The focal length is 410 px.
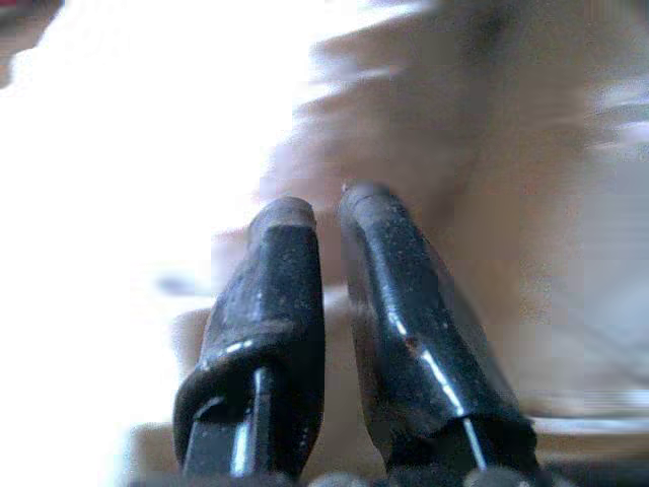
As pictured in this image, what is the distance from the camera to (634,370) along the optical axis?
0.830 feet

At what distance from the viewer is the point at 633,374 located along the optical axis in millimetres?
253

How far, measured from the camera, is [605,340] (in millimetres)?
260
